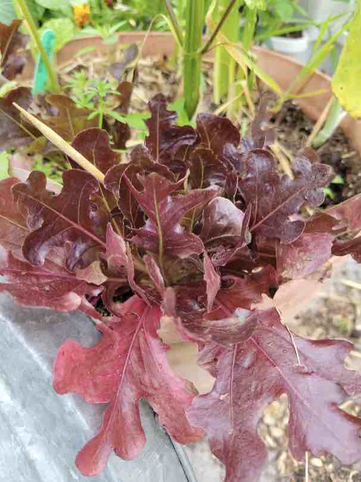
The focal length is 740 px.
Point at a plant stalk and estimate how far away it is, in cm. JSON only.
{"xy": [330, 124], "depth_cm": 88.8}
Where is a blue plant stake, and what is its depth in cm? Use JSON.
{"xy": [40, 64], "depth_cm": 80.8}
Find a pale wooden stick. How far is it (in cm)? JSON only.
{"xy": [62, 145], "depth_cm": 63.5}
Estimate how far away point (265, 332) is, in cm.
66.1
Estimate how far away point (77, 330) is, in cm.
68.0
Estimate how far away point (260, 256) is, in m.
0.700
